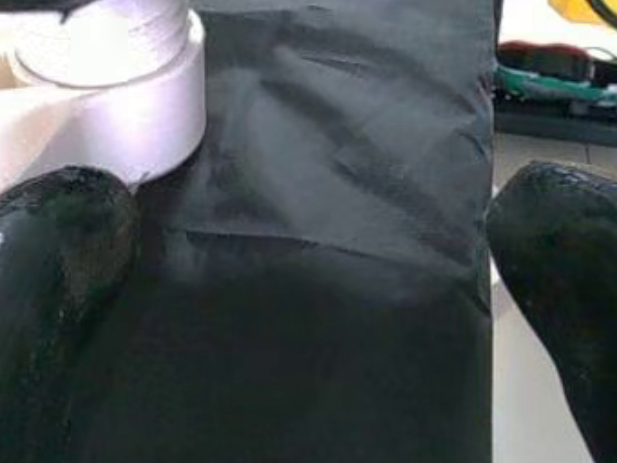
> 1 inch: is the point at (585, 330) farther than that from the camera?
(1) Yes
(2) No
1
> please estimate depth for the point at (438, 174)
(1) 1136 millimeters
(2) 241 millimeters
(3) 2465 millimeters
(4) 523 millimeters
2
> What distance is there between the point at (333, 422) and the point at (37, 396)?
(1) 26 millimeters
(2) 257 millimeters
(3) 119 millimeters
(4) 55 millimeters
3
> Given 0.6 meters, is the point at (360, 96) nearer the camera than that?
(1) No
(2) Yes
2
